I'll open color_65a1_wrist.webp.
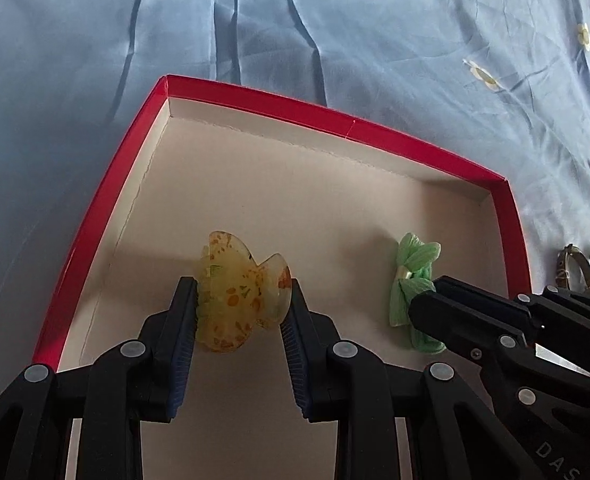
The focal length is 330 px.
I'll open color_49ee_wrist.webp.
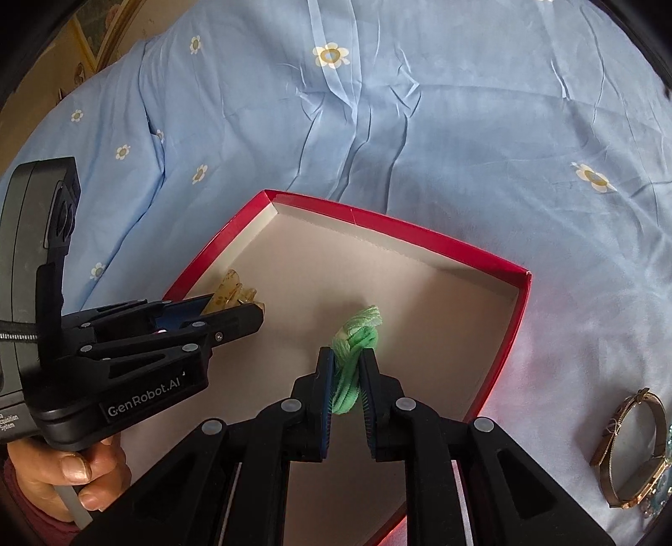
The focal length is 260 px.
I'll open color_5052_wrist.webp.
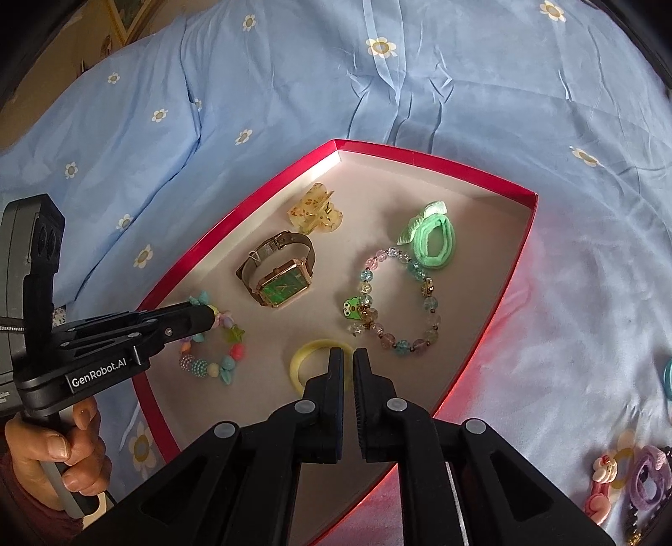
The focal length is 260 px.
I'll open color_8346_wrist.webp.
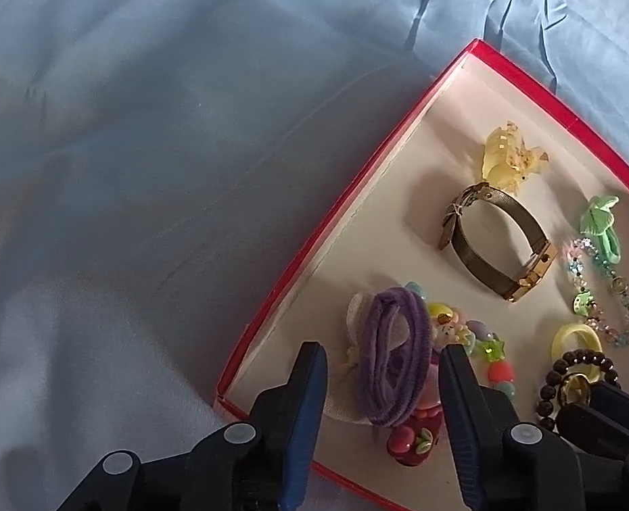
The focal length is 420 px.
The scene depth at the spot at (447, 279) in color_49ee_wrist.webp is 14.0 cm.
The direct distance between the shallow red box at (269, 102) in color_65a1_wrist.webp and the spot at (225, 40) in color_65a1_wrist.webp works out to 10.6 cm.
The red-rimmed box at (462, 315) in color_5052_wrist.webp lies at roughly 13.3 cm from the camera.
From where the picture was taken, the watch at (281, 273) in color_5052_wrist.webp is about 15.7 cm away.
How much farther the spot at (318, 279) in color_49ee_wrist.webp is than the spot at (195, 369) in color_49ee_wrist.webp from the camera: 8.8 cm.
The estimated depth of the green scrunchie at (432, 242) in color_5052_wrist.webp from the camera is 16.5 cm.
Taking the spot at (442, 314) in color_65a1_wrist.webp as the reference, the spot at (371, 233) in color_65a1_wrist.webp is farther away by 3.9 cm.
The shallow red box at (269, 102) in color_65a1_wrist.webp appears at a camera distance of 14.8 cm.
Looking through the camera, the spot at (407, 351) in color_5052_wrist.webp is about 13.0 cm away.
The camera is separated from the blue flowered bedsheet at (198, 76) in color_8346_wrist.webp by 21.1 cm.
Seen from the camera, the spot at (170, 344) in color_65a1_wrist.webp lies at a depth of 8.0 cm.
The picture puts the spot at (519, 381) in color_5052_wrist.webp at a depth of 10.2 cm.
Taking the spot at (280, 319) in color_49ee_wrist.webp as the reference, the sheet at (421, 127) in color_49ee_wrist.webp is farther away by 6.9 cm.
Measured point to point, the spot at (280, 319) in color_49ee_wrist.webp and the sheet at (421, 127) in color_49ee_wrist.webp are 24.3 cm apart.
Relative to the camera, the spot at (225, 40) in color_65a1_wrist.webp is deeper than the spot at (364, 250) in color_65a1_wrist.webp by 5.0 cm.
